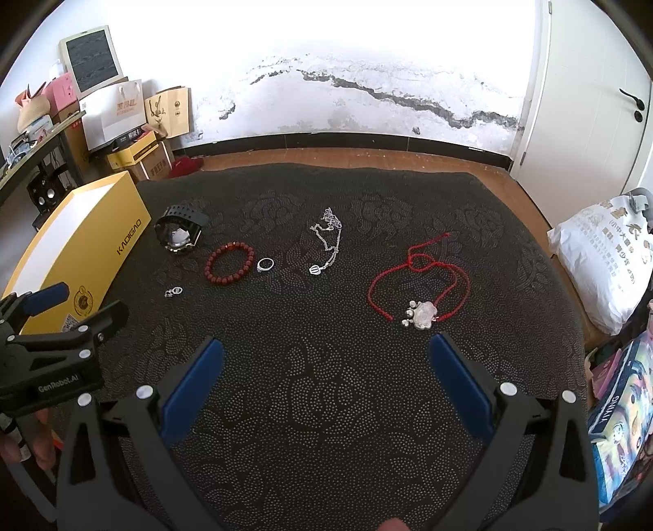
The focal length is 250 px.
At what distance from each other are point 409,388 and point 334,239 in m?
0.196

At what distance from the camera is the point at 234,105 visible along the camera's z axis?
49.59 inches

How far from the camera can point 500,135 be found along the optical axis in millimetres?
1224

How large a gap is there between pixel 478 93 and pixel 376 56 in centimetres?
66.6

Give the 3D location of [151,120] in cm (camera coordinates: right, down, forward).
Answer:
(-117.8, -98.2, 113.4)

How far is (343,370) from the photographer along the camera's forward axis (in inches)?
8.20

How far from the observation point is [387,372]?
0.674 feet

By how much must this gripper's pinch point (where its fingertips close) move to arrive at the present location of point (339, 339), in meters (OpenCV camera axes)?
(0.009, 0.030, 0.099)

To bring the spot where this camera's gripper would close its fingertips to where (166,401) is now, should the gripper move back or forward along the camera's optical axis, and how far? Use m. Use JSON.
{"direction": "back", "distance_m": 0.071}

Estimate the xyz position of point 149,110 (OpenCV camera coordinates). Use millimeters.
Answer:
(-1180, -1039, 1080)

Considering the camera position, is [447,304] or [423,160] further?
[423,160]

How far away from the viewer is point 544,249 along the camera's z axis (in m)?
0.910

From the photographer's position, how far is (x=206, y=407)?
18.2cm

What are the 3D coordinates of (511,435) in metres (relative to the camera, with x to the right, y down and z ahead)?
(0.049, 0.045, 0.043)

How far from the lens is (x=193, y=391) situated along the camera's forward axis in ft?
0.239

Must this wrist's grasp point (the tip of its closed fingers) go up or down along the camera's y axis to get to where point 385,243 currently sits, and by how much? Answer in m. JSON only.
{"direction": "up", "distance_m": 0.067}

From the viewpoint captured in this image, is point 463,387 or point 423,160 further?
point 423,160

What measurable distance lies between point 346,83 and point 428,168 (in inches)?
27.30

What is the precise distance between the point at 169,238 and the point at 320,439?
321mm

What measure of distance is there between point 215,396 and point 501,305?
1.045 ft

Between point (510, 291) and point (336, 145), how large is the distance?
1466 millimetres

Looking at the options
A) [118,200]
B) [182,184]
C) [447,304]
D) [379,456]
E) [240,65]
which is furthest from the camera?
[240,65]

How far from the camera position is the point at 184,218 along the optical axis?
0.274 meters

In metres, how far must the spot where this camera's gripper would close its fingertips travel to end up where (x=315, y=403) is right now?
0.099

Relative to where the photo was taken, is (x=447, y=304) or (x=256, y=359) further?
(x=447, y=304)

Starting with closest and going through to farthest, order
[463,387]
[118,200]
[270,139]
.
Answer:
[463,387]
[118,200]
[270,139]

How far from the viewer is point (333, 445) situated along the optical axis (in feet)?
0.543
